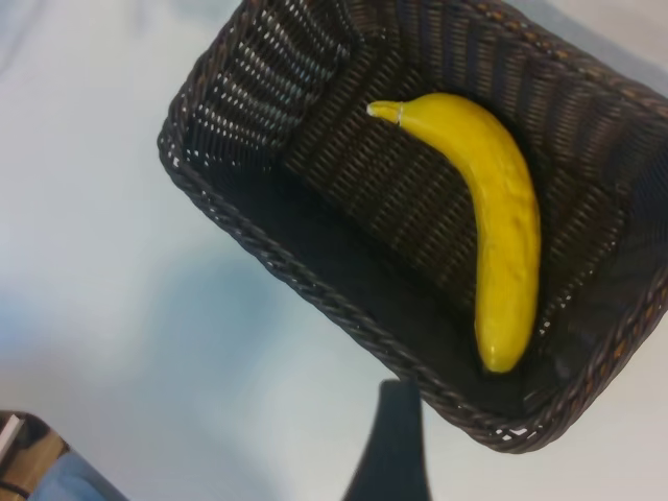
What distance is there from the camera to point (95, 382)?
474mm

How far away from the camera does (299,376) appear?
0.420 m

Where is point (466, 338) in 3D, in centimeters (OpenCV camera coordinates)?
(8.7, 6.8, 36.4)

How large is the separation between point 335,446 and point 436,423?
7.8 centimetres

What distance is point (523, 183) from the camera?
1.171 feet

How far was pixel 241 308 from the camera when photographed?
441 millimetres

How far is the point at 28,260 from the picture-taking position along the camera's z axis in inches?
20.41

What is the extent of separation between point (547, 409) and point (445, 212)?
17.4 centimetres

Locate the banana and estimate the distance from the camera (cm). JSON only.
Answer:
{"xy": [501, 231], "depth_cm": 35.2}

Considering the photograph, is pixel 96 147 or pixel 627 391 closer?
pixel 627 391

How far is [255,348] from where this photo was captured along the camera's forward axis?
0.432 meters

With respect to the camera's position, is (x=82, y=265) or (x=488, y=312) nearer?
(x=488, y=312)

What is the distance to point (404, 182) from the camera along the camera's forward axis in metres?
0.416

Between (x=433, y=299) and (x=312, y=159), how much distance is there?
148mm

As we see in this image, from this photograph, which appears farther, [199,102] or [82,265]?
[82,265]

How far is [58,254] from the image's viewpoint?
0.508m

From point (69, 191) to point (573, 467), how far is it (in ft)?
1.595

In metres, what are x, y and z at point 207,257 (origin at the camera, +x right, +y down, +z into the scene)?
(-0.111, 0.016, 0.459)
